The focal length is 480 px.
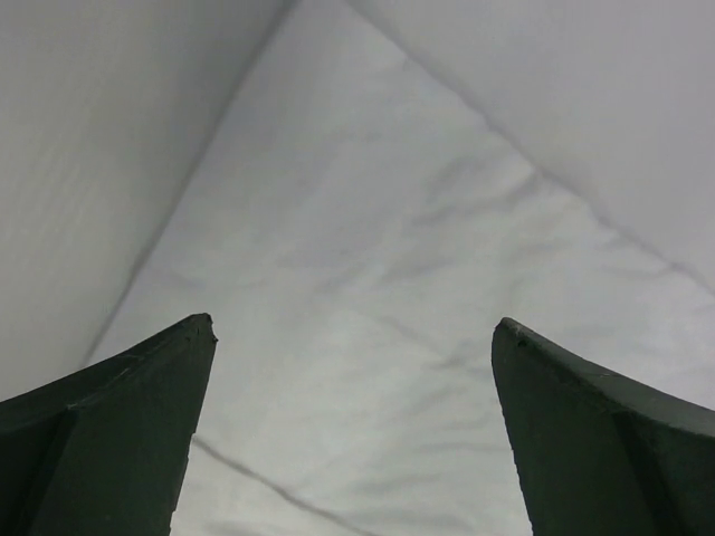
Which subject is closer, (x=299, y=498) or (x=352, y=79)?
(x=352, y=79)

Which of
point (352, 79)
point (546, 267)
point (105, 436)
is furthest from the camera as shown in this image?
point (546, 267)

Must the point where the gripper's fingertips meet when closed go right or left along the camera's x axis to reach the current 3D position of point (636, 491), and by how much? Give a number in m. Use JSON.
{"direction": "right", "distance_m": 0.046}

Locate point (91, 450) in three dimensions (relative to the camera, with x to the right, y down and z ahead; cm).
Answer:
(-4.6, 3.1, 8.1)

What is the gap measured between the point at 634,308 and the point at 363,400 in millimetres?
180

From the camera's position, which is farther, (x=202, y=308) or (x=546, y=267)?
(x=546, y=267)

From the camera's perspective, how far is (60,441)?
0.240 ft

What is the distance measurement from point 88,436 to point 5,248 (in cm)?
18.1

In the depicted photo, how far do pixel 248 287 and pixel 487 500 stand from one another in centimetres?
21.9

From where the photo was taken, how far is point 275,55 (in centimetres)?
21.9

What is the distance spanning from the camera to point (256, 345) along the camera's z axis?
0.255m

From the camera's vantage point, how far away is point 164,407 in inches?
4.44

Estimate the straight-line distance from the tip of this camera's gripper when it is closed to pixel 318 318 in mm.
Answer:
112

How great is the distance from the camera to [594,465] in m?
0.087

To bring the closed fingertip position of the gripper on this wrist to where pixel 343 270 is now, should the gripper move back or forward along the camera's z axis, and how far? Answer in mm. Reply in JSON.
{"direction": "forward", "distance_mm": 105}

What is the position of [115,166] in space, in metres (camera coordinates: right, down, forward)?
(-0.110, -0.046, 0.216)

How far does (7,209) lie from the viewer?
0.210 m

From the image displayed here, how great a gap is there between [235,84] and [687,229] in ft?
0.912

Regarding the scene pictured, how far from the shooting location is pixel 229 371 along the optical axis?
256mm

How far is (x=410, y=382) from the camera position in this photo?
283mm

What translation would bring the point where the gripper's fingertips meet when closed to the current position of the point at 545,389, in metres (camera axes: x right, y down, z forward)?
(0.045, 0.008, -0.041)

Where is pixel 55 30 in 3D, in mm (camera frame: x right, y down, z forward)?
(-126, -99, 197)

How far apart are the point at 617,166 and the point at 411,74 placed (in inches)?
5.23

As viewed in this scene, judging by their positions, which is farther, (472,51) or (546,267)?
(546,267)

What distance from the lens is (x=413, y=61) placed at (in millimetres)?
234

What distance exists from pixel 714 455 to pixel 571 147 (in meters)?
0.237

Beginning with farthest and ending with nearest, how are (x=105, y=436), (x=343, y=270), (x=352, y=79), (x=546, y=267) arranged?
(x=546, y=267), (x=343, y=270), (x=352, y=79), (x=105, y=436)
